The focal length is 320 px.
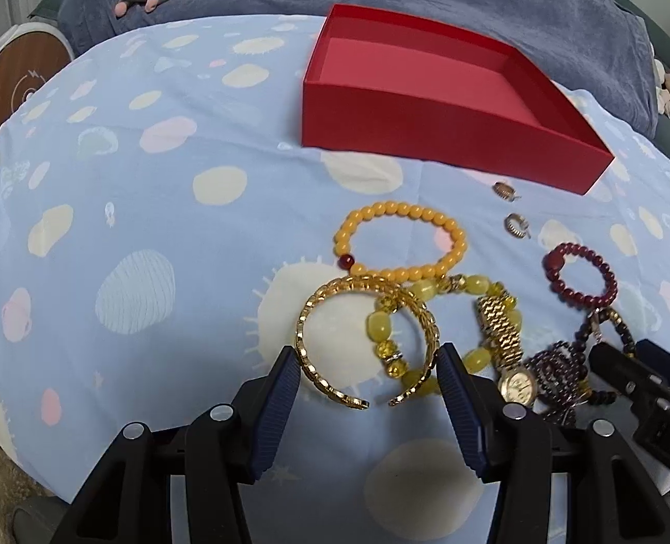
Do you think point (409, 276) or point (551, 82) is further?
point (551, 82)

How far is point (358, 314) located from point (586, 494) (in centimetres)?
11.6

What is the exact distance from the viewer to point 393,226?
170 mm

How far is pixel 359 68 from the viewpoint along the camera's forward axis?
0.268 metres

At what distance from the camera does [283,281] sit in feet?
0.488

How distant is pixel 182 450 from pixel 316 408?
0.064 m

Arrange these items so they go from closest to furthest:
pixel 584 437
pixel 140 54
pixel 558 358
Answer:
pixel 584 437 < pixel 558 358 < pixel 140 54

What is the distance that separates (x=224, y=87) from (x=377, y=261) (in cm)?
21.6

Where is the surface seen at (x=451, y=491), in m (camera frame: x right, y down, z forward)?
(0.046, 0.093, 0.104)

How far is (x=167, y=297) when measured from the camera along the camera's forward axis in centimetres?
13.9

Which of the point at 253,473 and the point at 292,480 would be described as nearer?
the point at 253,473

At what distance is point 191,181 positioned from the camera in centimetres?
17.6

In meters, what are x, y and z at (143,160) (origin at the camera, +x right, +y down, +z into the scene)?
(-0.136, -0.076, 0.184)

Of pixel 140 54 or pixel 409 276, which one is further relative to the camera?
pixel 140 54

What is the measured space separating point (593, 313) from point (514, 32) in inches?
41.89

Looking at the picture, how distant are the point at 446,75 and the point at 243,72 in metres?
0.217

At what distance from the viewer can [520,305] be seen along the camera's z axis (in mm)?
151

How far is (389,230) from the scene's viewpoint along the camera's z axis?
0.168 metres

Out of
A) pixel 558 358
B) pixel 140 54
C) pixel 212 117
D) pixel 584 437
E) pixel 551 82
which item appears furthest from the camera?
pixel 140 54

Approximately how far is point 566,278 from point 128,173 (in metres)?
0.298

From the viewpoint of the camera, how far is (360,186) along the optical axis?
0.183 meters

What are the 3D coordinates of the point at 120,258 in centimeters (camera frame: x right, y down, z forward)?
(-11.9, -0.7, 14.6)

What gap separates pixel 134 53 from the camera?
0.970 ft
